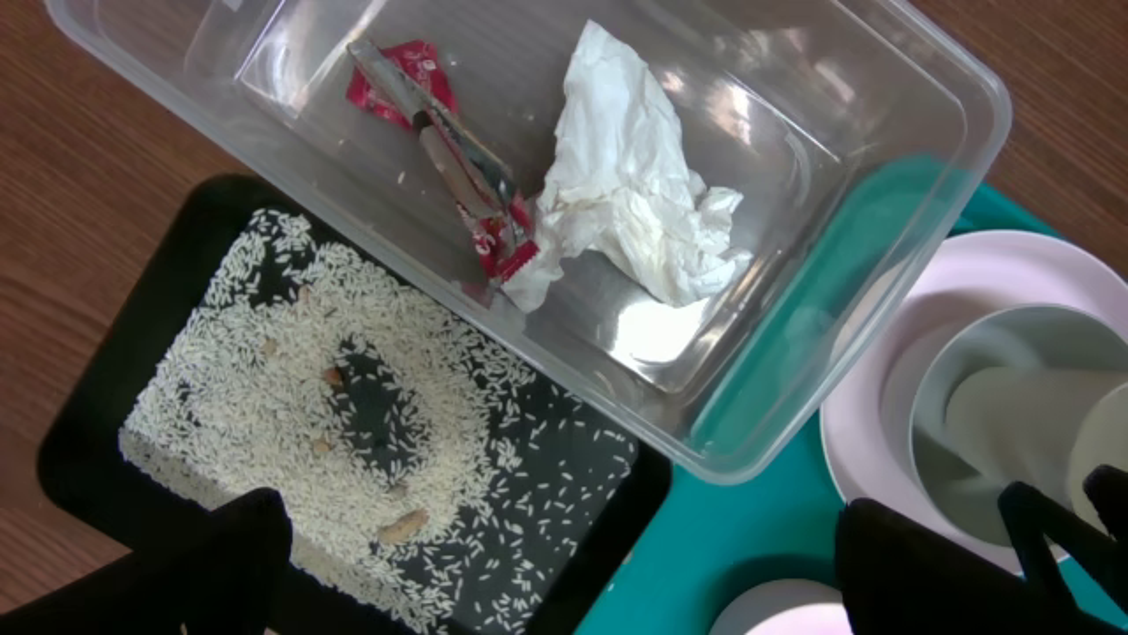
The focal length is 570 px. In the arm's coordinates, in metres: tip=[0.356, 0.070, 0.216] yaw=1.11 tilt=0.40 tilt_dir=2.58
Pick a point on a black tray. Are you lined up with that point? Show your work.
Black tray: at (96, 485)
Spot straight below the gripper: (551, 390)
Error right in the image ≈ -0.248 m
Error up in the image ≈ -0.073 m
Image right, in the arm's axes = (cos(yaw), sin(yaw)) = (cos(1.11), sin(1.11)) = (0.445, 0.896)
Image up, in the arm's axes = (-sin(yaw), cos(yaw)) = (-0.896, 0.445)
Move = error right × image right + error up × image up = -0.248 × (0.445, 0.896) + (-0.073) × (-0.896, 0.445) = (-0.045, -0.255) m
New position = tip + move = (0.356, 0.070) + (-0.045, -0.255) = (0.311, -0.185) m
Distance to move = √((-0.045)² + (-0.255)²) = 0.259 m
Lined up (within 0.02 m)? 0.259 ≥ 0.02, so no
